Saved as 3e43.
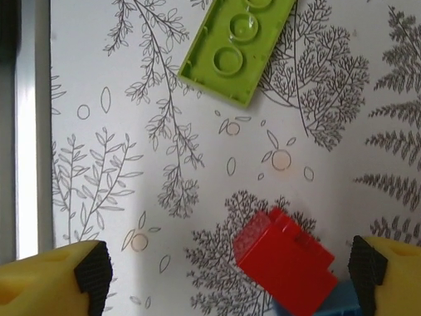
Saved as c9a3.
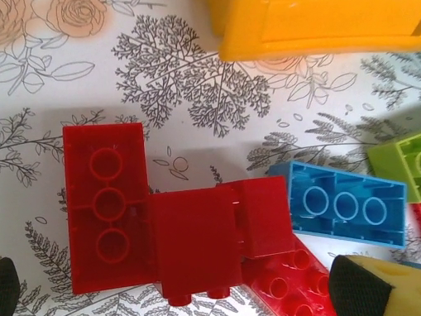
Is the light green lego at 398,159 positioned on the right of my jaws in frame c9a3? yep
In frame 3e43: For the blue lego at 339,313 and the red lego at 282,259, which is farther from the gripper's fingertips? blue lego
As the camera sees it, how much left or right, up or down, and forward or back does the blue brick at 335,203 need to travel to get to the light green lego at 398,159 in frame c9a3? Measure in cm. right: 3.9; up: 2.0; forward: 1.3
